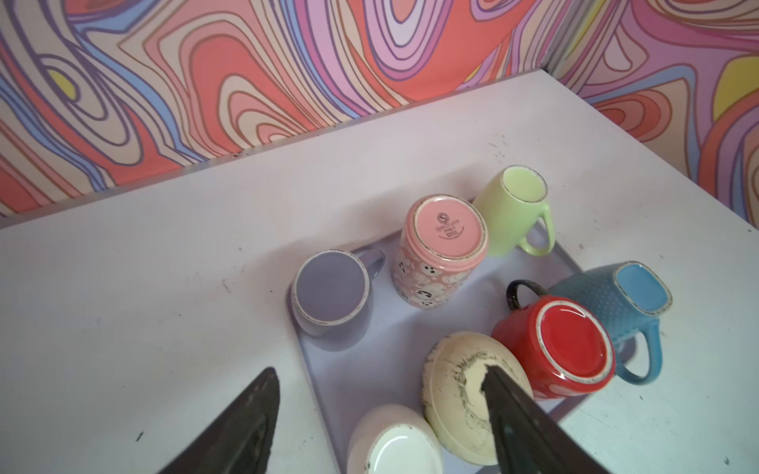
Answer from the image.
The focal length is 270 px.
Is the miss distance between the gripper's straight path and the lavender mug at (330,293) at most 50 millimeters? Answer yes or no.
No.
Is the pink mug at (440,250) more than 240 millimeters from the gripper's fingertips in a straight line? Answer yes or no.
No.
